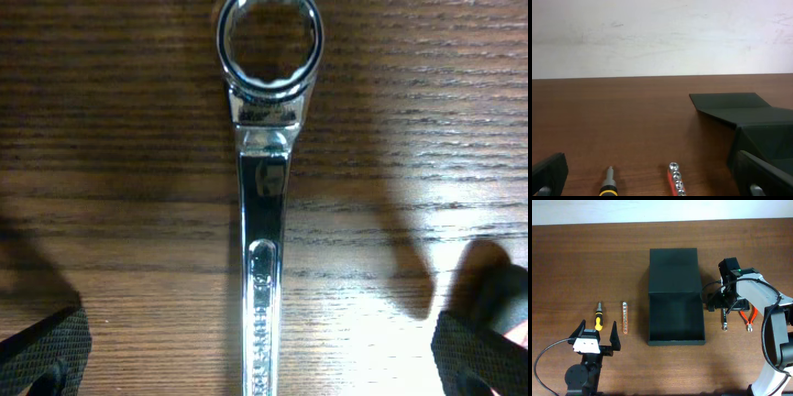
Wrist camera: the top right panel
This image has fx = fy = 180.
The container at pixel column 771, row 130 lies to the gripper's right.
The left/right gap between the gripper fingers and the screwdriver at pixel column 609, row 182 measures 5.9 centimeters to the left.
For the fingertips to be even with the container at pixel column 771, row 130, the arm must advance 15.7 centimeters.
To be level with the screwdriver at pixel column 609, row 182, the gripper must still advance 10.0 centimeters.
